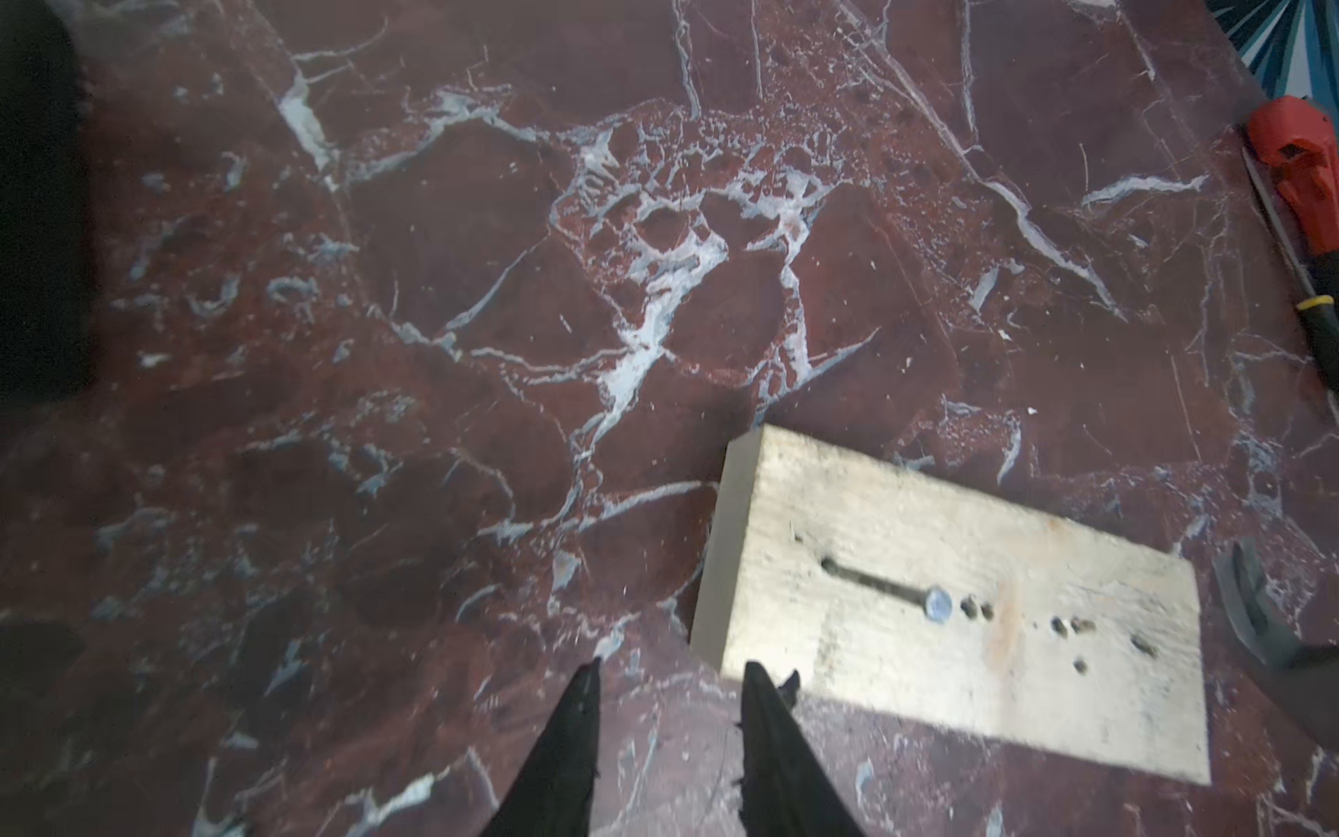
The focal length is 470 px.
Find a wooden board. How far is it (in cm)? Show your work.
Pixel: (811, 501)
Edges: (943, 726), (995, 498)
Size in the image = sqrt((995 - 943)^2 + (726 - 498)^2) = 234 px
Real size ≈ 8.0 cm
Distance = focal length * real size / size in the image = 470 * 8.0 / 234 = 16.1 cm
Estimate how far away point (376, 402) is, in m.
0.179
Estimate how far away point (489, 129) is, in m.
0.213
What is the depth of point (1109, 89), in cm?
32.5
